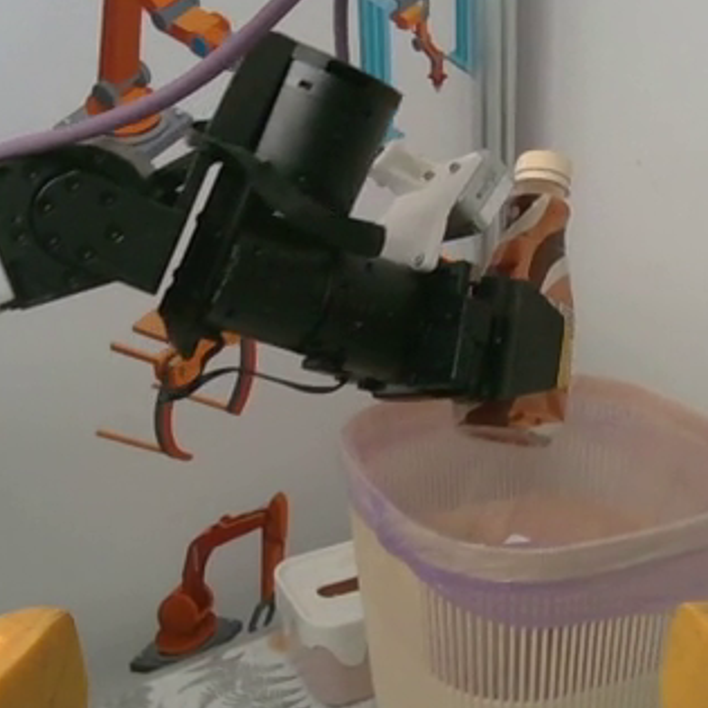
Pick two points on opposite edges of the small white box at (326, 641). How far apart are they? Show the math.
True span ≈ 14.3 cm
Edge pixels: (312, 552), (336, 705)
Apparent span = √((336 - 312)² + (705 - 552)²) = 155 px
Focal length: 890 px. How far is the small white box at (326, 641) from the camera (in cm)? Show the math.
Distance = focal length × true span / apparent span = 890 × 14.3 / 155 = 82.1 cm
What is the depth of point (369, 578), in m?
0.578
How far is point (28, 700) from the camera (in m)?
0.080
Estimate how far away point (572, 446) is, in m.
0.713
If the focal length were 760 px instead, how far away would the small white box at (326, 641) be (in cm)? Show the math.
Distance = focal length × true span / apparent span = 760 × 14.3 / 155 = 70.1 cm
